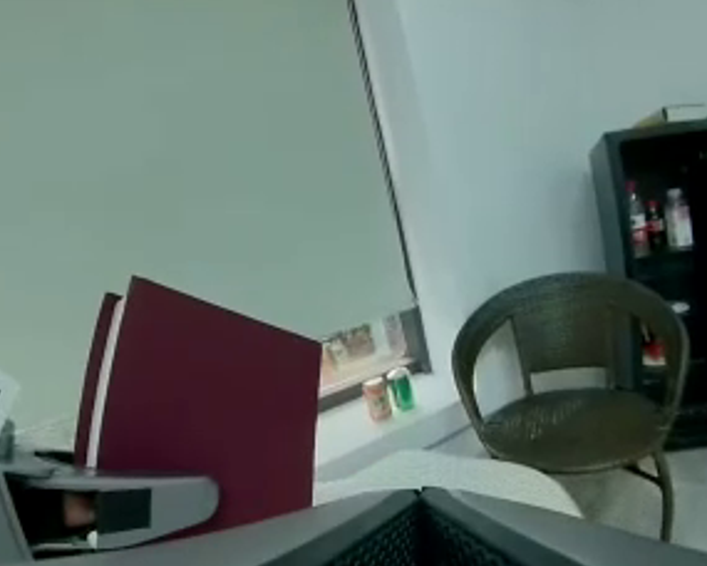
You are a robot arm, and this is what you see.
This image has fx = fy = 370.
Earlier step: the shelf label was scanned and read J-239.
The dark cabinet at [698, 271] — depth? 86.8 cm
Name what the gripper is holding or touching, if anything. A dark red hardcover book
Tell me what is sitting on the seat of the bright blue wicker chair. The wicker chair is dark brown rather than bright blue, and its seat is empty.
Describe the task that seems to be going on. Picking up or moving a book
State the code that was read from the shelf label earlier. The shelf label read J-239.
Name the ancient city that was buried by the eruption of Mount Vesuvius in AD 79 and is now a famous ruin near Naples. Pompeii
What's the depth to the book at [204, 405]? 20.7 cm
Of the spot at pixel [236, 515] and the spot at pixel [430, 420], which has the smaller depth? the spot at pixel [236, 515]
What's the range from the camera to the spot at pixel [145, 276]? 92.2 cm
